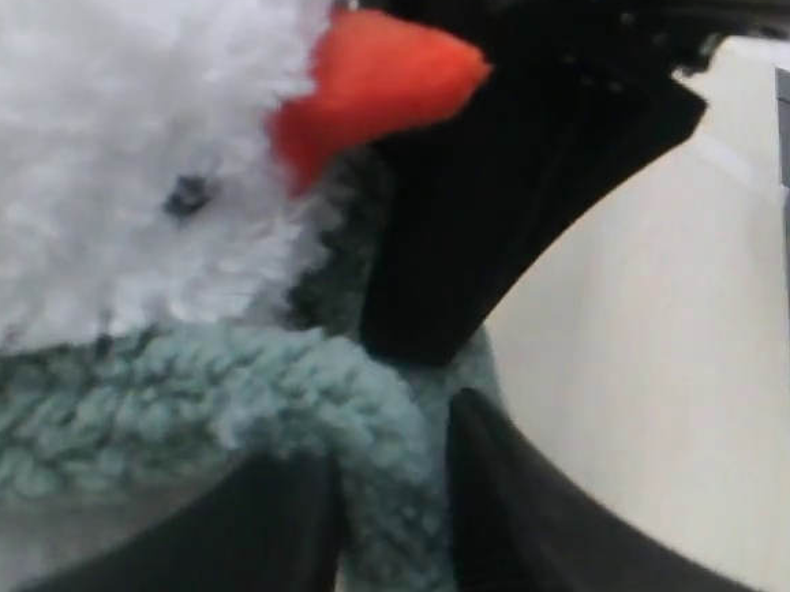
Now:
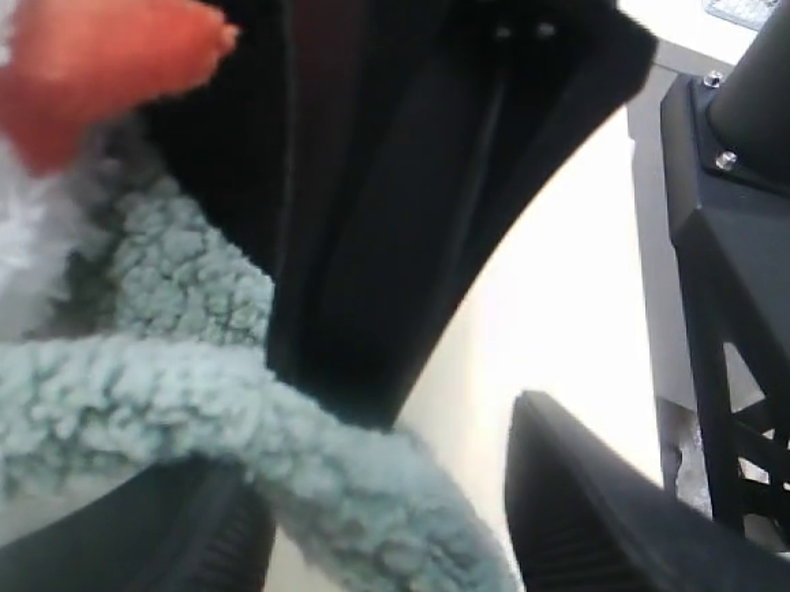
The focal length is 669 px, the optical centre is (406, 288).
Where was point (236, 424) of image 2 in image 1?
moved
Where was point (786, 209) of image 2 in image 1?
out of view
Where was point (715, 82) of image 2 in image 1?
out of view
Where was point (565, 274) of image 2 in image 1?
[714, 323]
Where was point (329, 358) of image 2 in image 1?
moved
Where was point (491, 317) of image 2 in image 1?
[635, 359]
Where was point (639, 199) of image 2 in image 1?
out of view
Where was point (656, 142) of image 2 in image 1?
out of view
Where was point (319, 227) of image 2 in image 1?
moved
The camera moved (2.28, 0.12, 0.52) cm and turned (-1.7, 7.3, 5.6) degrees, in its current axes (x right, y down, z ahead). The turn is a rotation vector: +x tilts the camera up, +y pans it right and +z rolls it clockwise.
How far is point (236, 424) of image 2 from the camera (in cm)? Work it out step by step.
Same point in image 1: it moved, so can't triangulate
Depth by eye ≈ 9.1 cm
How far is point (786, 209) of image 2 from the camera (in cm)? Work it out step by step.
Same point in image 1: out of view, so can't triangulate
Depth by eye ≈ 33.6 cm
